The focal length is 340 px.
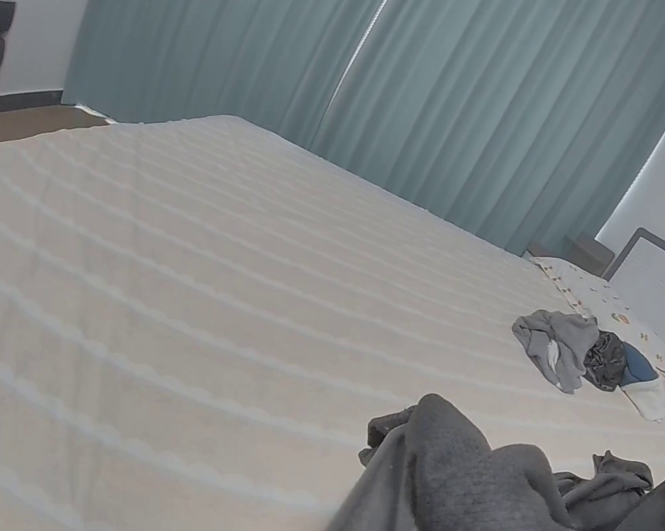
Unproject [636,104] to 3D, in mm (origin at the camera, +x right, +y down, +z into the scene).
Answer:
(1573, -895, 1244)

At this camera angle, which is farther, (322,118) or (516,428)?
(322,118)

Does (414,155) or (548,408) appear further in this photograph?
(414,155)

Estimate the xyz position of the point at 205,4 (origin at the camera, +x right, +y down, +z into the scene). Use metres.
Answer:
(-0.704, -1.255, 1.455)

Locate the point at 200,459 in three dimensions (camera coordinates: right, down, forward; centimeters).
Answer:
(-11.8, 16.0, 27.1)

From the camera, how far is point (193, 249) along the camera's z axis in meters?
0.52

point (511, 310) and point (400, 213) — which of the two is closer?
point (511, 310)

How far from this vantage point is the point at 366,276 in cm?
66.7

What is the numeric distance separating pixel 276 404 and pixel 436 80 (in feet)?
5.17

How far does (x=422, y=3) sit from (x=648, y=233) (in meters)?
1.58

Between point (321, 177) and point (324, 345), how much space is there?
31.57 inches

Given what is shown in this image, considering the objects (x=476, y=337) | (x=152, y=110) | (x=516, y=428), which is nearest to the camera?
(x=516, y=428)

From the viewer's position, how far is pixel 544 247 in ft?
5.59

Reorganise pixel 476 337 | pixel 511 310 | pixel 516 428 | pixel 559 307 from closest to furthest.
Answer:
pixel 516 428 → pixel 476 337 → pixel 511 310 → pixel 559 307

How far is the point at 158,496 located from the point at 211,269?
31.4cm

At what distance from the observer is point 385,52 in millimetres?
1422

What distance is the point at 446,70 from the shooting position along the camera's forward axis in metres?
1.41

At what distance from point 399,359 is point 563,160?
1.63m

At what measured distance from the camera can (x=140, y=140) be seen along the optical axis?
772 mm

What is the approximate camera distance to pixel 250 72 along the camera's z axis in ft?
5.15

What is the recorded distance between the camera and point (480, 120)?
1.47m

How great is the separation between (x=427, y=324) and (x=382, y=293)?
0.10m

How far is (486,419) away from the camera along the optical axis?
0.43 m
